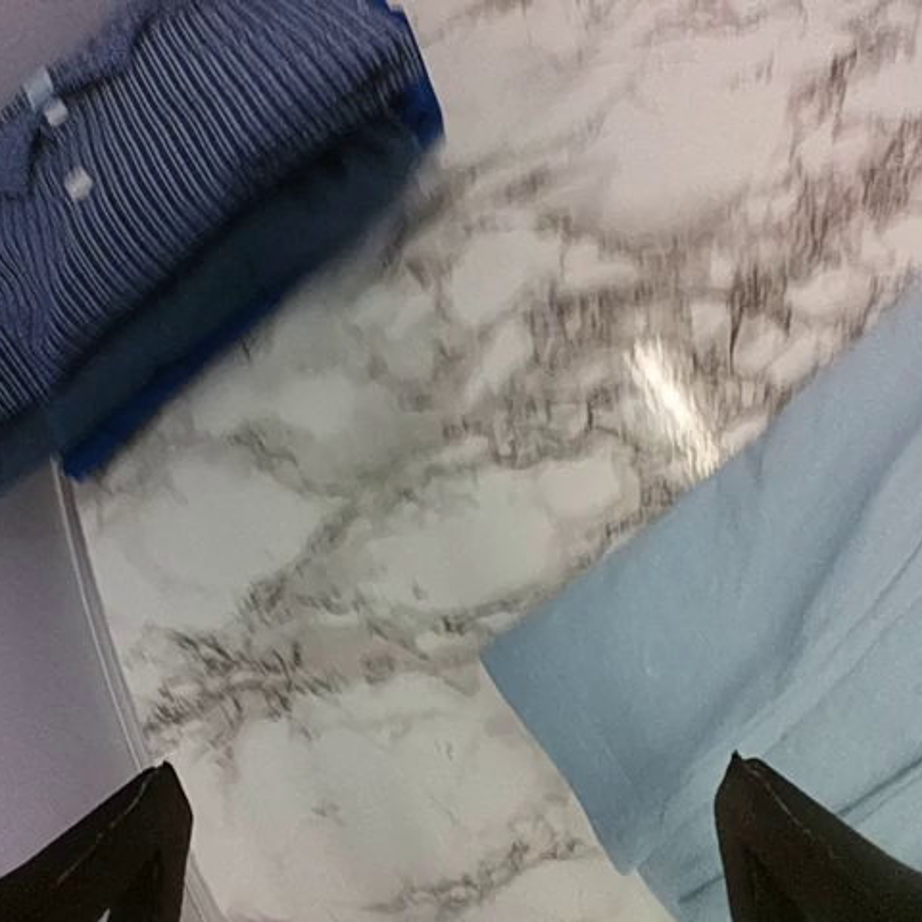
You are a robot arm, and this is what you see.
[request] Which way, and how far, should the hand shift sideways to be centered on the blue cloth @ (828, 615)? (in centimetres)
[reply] right: 14.0
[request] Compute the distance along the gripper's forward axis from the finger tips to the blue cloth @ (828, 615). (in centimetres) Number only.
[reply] 10.5
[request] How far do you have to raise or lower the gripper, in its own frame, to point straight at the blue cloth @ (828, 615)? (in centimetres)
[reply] down: 4.7
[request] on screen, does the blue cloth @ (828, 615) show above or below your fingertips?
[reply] above
